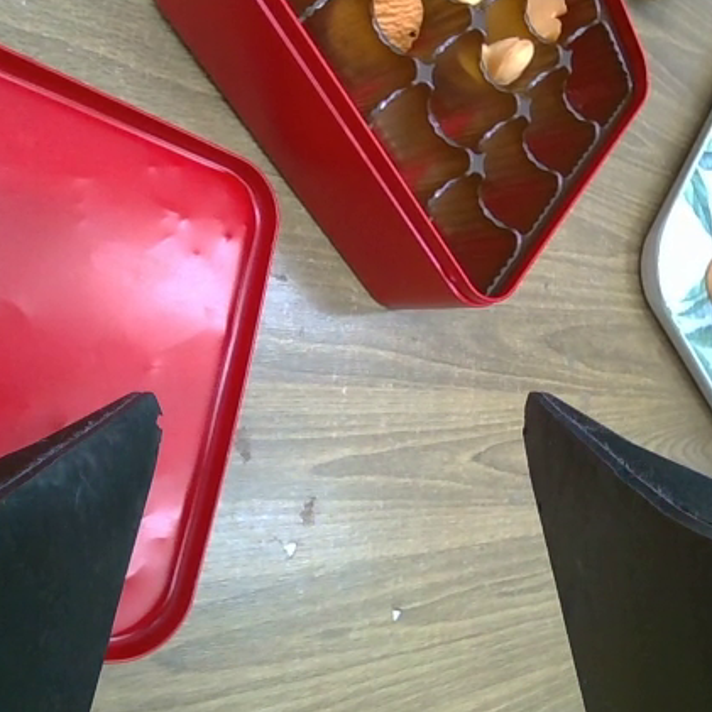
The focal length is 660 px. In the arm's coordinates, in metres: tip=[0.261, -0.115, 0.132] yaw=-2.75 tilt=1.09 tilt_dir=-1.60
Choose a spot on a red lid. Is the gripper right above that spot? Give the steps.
Red lid: pixel (39, 252)
Going straight down, the gripper lands at: (152, 392)
Offset right in the image ≈ -0.040 m
Offset up in the image ≈ 0.048 m
Image right, in the arm's axes = (cos(yaw), sin(yaw)) = (cos(-2.75), sin(-2.75)) = (-0.924, -0.382)
Image up, in the arm's axes = (-sin(yaw), cos(yaw)) = (0.382, -0.924)
Move = offset right * image right + offset up * image up = -0.040 * (-0.924, -0.382) + 0.048 * (0.382, -0.924) = (0.055, -0.029) m
New position = tip + move = (0.261, -0.115) + (0.055, -0.029) = (0.316, -0.144) m
Length of the move = sqrt(0.055^2 + (-0.029)^2) = 0.062 m
Lined up (within 0.02 m)? 0.062 >= 0.02, so no
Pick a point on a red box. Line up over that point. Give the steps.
Red box: pixel (459, 190)
Going straight down, the gripper lands at: (152, 392)
Offset right in the image ≈ 0.114 m
Offset up in the image ≈ 0.084 m
Image right, in the arm's axes = (cos(yaw), sin(yaw)) = (cos(-2.75), sin(-2.75)) = (-0.924, -0.382)
Image up, in the arm's axes = (-sin(yaw), cos(yaw)) = (0.382, -0.924)
Move = offset right * image right + offset up * image up = 0.114 * (-0.924, -0.382) + 0.084 * (0.382, -0.924) = (-0.073, -0.121) m
New position = tip + move = (0.261, -0.115) + (-0.073, -0.121) = (0.188, -0.236) m
Length of the move = sqrt((-0.073)^2 + (-0.121)^2) = 0.141 m
Lined up to begin with (within 0.02 m)? 0.141 >= 0.02, so no
